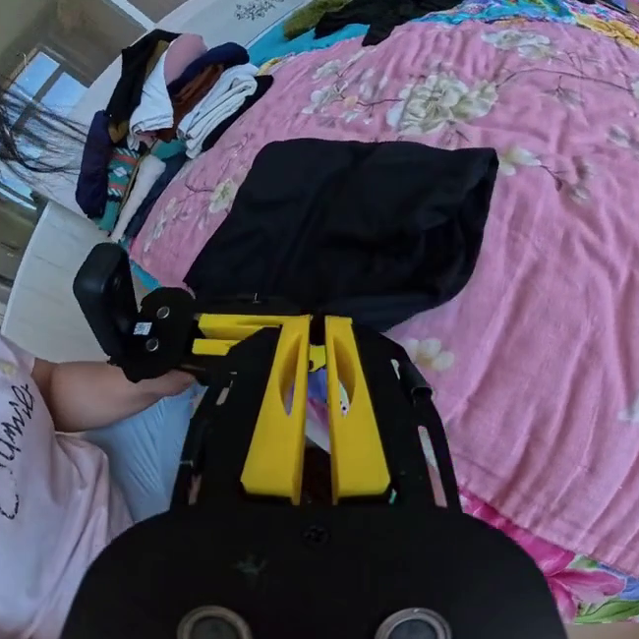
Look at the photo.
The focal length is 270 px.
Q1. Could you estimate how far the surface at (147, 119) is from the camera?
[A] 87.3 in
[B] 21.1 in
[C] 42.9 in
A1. [B]

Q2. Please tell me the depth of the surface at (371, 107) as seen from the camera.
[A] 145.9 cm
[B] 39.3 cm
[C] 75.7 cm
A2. [B]

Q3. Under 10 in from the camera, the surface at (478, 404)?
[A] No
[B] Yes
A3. [B]

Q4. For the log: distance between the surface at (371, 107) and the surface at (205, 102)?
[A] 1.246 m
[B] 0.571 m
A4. [B]

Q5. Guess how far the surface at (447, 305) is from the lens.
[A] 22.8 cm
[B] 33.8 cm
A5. [A]

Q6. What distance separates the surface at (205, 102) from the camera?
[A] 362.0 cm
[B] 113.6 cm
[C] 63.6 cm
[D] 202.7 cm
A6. [C]

